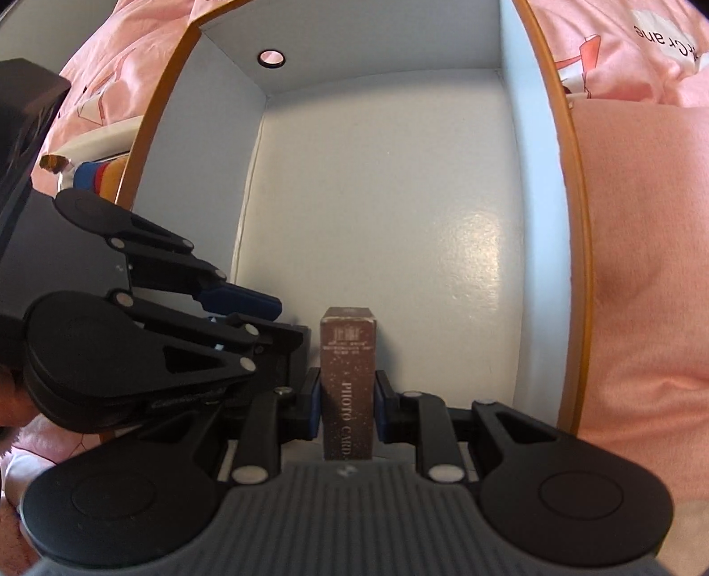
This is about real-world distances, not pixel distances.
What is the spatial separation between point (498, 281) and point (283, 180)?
18.1 cm

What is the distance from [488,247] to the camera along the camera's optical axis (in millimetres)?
205

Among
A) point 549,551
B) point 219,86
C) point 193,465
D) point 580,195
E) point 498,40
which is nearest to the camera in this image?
point 549,551

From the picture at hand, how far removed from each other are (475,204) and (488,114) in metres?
0.08

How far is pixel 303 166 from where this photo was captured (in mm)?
255

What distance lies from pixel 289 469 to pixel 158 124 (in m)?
0.21

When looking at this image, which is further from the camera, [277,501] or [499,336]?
[499,336]

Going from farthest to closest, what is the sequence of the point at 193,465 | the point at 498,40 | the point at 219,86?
the point at 219,86 → the point at 498,40 → the point at 193,465

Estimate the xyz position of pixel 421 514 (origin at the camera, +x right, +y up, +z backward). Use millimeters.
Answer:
(11, -36, -44)

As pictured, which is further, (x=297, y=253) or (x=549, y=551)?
(x=297, y=253)

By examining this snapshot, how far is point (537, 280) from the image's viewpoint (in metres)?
0.16

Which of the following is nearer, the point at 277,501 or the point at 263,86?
the point at 277,501

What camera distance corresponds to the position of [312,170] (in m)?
0.25

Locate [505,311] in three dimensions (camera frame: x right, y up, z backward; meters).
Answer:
(0.095, -0.014, -0.196)

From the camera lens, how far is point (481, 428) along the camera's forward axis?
0.08 meters

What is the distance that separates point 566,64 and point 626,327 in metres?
0.23

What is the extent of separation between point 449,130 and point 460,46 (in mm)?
72

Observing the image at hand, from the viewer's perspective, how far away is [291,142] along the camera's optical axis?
10.31 inches

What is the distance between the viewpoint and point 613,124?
0.14m

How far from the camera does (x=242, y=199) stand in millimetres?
268

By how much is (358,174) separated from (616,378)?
212 millimetres

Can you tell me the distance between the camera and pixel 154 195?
0.589 ft

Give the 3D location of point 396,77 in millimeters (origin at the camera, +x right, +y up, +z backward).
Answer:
(35, 175, -238)
